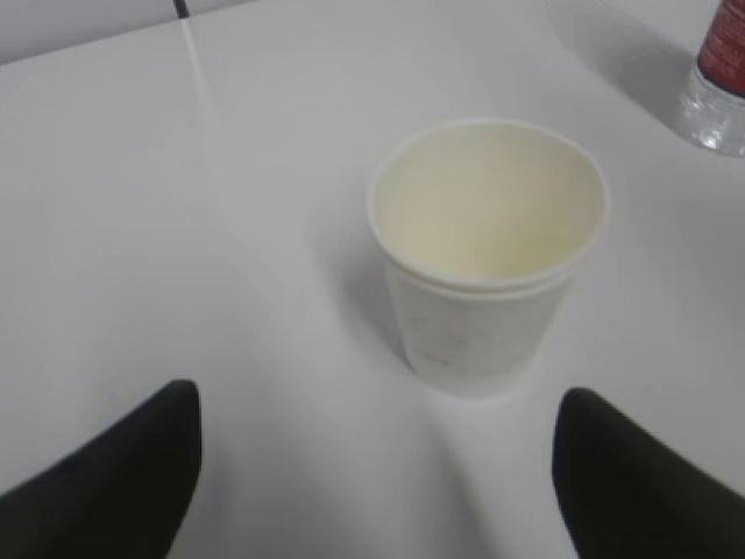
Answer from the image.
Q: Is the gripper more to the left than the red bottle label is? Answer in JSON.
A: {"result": true}
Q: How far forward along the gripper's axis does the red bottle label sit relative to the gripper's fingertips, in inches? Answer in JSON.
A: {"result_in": 7.4}
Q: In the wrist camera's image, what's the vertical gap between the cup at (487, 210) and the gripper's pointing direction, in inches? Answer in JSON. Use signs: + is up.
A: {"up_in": 0.5}
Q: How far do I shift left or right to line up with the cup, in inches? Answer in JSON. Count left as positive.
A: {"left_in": -1.6}
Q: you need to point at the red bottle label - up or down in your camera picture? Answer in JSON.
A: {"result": "up"}
